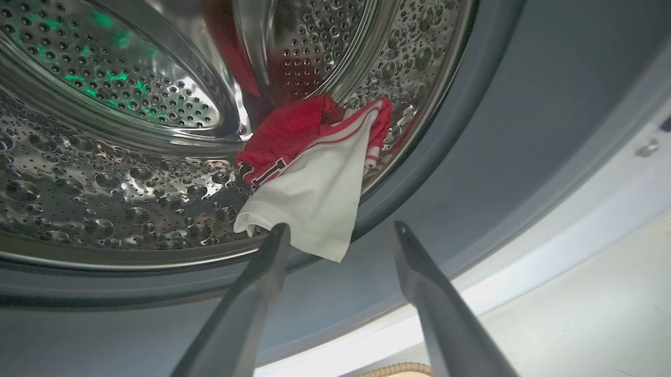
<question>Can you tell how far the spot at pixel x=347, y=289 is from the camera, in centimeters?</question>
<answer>15.1cm.</answer>
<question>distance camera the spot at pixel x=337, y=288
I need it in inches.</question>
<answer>6.1in.</answer>
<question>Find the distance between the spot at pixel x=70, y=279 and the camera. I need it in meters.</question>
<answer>0.156m.</answer>
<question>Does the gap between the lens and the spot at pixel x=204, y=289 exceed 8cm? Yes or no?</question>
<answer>Yes.</answer>
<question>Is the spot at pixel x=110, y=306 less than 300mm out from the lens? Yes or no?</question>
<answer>Yes.</answer>
